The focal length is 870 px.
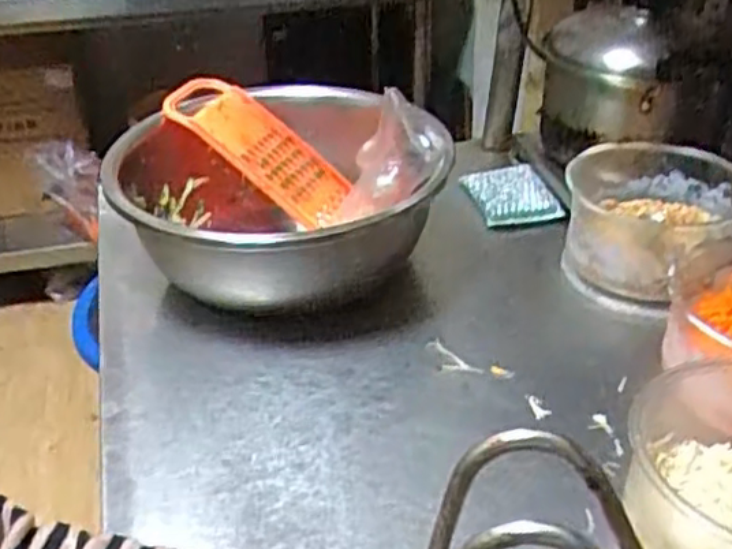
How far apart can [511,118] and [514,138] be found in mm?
26

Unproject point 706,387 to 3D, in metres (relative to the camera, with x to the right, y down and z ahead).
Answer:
(0.251, 0.083, 0.643)

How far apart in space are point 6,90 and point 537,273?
1562mm

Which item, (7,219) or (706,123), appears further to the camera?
(7,219)

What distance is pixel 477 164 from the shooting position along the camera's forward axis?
3.658 ft

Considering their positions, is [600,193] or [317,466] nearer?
[317,466]

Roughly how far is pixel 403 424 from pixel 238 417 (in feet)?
0.441

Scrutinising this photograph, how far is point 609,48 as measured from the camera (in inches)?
37.36

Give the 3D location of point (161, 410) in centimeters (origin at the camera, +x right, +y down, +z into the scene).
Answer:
(-17.0, 11.3, 72.4)

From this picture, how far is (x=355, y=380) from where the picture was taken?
0.739 meters

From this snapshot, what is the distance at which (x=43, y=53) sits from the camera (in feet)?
6.561

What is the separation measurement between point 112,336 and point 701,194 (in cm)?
60.8

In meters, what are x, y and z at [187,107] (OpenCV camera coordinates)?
(-0.198, -0.185, 0.963)

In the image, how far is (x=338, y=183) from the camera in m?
0.959

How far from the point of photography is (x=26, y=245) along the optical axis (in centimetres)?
218.6

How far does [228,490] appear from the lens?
64.4 cm

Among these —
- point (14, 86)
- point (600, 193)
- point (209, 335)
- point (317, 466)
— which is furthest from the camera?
point (14, 86)

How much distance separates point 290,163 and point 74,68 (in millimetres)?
1365

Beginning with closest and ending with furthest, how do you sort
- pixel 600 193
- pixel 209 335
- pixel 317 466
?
pixel 317 466, pixel 209 335, pixel 600 193

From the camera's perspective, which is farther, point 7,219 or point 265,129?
point 7,219

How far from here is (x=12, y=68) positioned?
2.011m

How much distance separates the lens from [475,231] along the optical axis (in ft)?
3.194

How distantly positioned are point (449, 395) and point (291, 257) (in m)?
0.176
